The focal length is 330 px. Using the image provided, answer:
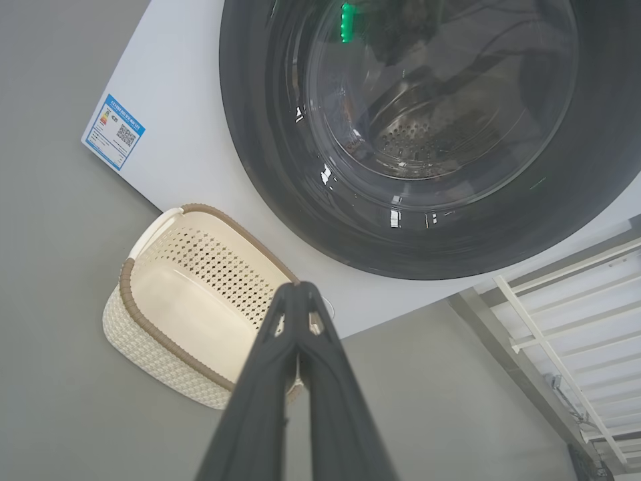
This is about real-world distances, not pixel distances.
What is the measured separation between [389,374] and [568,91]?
2.380 feet

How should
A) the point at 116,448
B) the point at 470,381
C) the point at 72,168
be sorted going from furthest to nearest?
the point at 470,381 > the point at 72,168 > the point at 116,448

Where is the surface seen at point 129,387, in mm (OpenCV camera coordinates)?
(-237, 183, 396)

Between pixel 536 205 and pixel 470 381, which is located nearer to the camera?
pixel 536 205

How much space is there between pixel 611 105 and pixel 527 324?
1547 mm

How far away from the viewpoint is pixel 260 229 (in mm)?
517

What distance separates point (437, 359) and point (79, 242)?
3.518 feet

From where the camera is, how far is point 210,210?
0.465 meters

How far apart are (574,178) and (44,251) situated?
632 millimetres

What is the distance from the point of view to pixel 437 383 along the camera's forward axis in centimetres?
103.5

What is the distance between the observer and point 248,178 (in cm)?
46.4

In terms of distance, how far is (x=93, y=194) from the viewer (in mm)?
479

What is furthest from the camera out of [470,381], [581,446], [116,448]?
[581,446]

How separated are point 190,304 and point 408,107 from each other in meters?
0.431

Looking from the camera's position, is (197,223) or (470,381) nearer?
(197,223)

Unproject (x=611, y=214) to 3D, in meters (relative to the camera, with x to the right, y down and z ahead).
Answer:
(0.362, -0.033, 0.408)

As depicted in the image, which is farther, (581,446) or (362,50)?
(581,446)

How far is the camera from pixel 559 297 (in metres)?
1.524

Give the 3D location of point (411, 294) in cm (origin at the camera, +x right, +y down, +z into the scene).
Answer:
(14.8, 8.8, 54.3)

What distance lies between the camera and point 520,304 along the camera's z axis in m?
1.540

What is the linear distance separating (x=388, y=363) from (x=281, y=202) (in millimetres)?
630

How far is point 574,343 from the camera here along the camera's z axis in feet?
5.176

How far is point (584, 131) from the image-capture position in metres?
0.337
